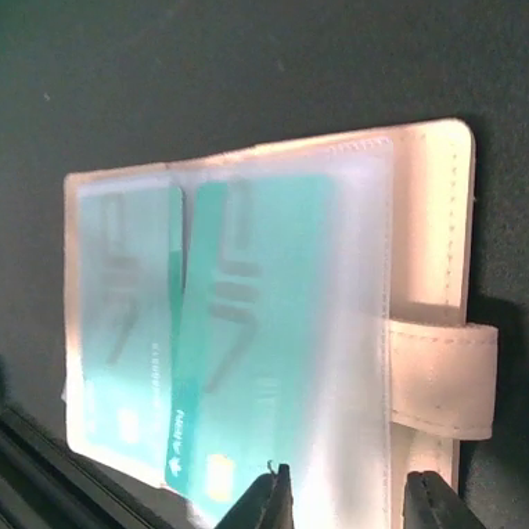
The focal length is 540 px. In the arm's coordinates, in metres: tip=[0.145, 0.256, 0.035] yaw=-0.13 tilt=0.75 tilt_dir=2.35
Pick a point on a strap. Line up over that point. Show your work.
Strap: pixel (443, 366)
Where the gripper would land: (409, 469)
Gap right in the image: about 0.008 m
Gap up in the image: about 0.022 m
Image right, in the arm's axes = (cos(yaw), sin(yaw)) = (cos(-0.13), sin(-0.13)) = (0.992, -0.130)
Image up, in the arm's axes = (-sin(yaw), cos(yaw)) = (0.130, 0.992)
Move = gap right * image right + gap up * image up = 0.008 * (0.992, -0.130) + 0.022 * (0.130, 0.992) = (0.011, 0.021) m
Goal = tip + move = (0.145, 0.256) + (0.011, 0.021) = (0.156, 0.277) m
Distance to move = sqrt(0.011^2 + 0.021^2) = 0.024 m
Lined up before moving (within 0.02 m)? 0.024 >= 0.02, so no
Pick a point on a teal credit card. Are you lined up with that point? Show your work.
Teal credit card: pixel (130, 219)
Where the gripper would land: (409, 469)
Gap right in the image: about -0.102 m
Gap up in the image: about 0.062 m
Image right, in the arm's axes = (cos(yaw), sin(yaw)) = (cos(-0.13), sin(-0.13)) = (0.992, -0.130)
Image up, in the arm's axes = (-sin(yaw), cos(yaw)) = (0.130, 0.992)
Move = gap right * image right + gap up * image up = -0.102 * (0.992, -0.130) + 0.062 * (0.130, 0.992) = (-0.093, 0.075) m
Goal = tip + move = (0.145, 0.256) + (-0.093, 0.075) = (0.052, 0.331) m
Distance to move = sqrt((-0.093)^2 + 0.075^2) = 0.119 m
Lined up (within 0.02 m)? 0.119 >= 0.02, so no
